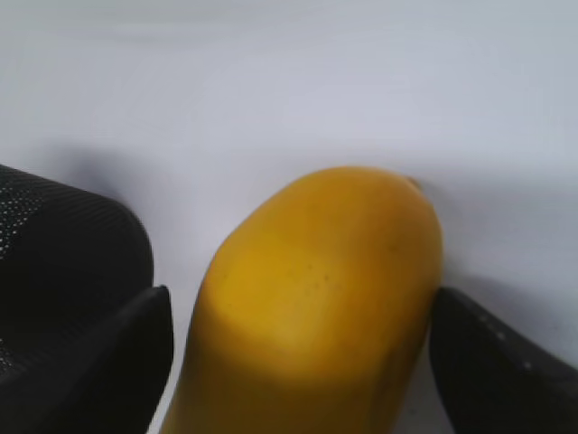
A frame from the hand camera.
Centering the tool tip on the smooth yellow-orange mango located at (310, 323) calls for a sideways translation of 2 millimeters right.
